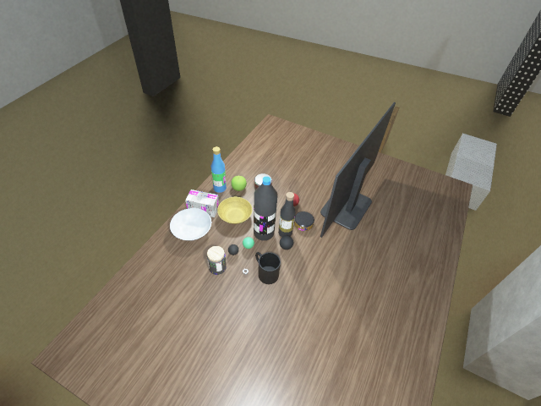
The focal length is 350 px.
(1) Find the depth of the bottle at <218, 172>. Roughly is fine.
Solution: 1.5 m
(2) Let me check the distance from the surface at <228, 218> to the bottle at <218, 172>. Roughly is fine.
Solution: 0.2 m
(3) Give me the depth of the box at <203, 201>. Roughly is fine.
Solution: 1.5 m
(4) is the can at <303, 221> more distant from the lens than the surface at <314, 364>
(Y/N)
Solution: Y
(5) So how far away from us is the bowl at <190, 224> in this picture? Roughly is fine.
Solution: 1.5 m
